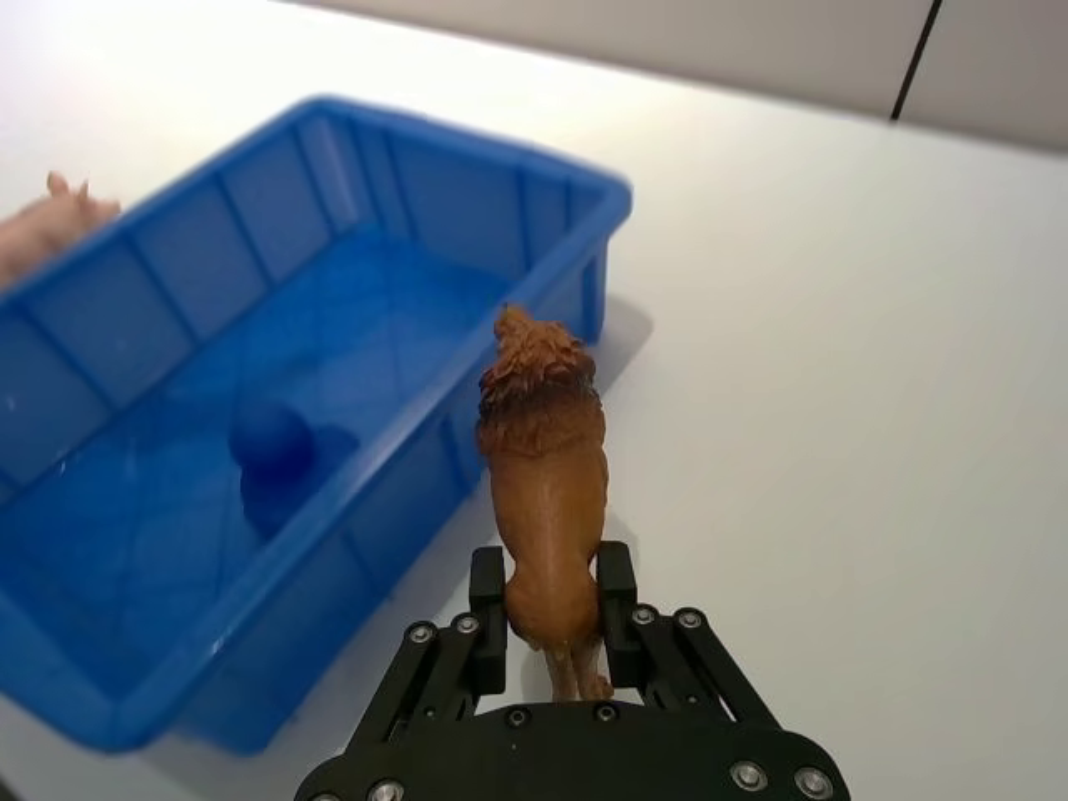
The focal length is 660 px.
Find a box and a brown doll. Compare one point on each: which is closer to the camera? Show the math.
Box: pixel (469, 141), depth ≈ 28.6 cm
Brown doll: pixel (538, 441), depth ≈ 16.4 cm
Compare the depths: 16.4 < 28.6
Answer: brown doll
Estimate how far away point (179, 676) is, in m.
0.15
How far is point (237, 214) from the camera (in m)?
0.30
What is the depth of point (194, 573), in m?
0.24
